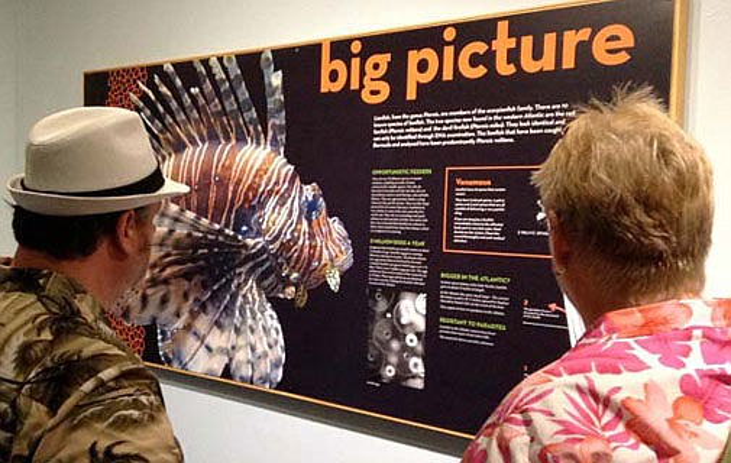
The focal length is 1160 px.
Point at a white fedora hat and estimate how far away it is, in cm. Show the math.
Location: (90, 165)
Opposite edges: (7, 181), (186, 185)
Size in pixels = √((186 - 7)² + (185 - 181)²) = 179 px
True size ≈ 29.0 cm
Depth = focal length × true size / size in pixels = 1160 × 29.0 / 179 = 187.9 cm
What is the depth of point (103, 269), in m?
1.878
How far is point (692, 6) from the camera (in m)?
2.116
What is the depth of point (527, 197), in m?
2.272
